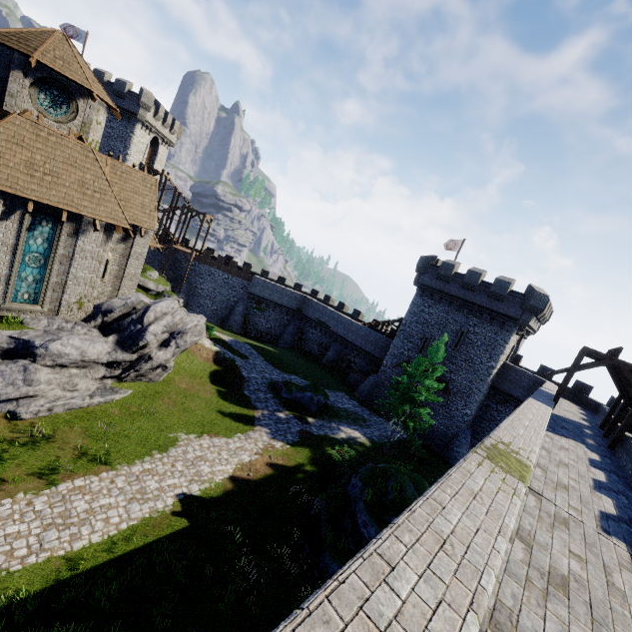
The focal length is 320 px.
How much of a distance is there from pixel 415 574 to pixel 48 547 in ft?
45.7

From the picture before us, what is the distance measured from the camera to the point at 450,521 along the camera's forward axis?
3779mm

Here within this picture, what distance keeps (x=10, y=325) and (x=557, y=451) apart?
950 inches

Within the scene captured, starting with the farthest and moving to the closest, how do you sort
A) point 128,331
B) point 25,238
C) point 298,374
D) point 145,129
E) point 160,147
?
1. point 160,147
2. point 145,129
3. point 298,374
4. point 128,331
5. point 25,238

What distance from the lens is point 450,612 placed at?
263cm

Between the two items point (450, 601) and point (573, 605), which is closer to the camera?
point (450, 601)

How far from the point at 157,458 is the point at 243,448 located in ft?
16.6

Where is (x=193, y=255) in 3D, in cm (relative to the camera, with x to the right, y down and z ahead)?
(-1726, -854, 4490)

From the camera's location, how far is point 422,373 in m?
24.5

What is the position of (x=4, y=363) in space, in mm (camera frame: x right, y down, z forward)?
(-13702, 2114, 14030)

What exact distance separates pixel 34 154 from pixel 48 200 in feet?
6.93

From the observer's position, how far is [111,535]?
12.0m

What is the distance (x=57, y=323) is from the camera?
16.3 metres

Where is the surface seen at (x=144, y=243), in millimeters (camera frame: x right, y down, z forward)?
(-11421, -4839, 21242)

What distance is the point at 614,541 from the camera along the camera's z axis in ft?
23.4

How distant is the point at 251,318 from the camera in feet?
158

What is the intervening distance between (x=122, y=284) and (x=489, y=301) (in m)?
29.7

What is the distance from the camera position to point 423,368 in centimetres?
2486

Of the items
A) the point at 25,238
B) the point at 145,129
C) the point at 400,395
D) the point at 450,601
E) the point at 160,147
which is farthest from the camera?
the point at 160,147

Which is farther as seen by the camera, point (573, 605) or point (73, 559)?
point (73, 559)

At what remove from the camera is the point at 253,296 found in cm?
4709

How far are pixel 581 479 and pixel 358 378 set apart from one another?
2832cm

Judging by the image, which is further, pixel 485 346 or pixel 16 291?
pixel 485 346
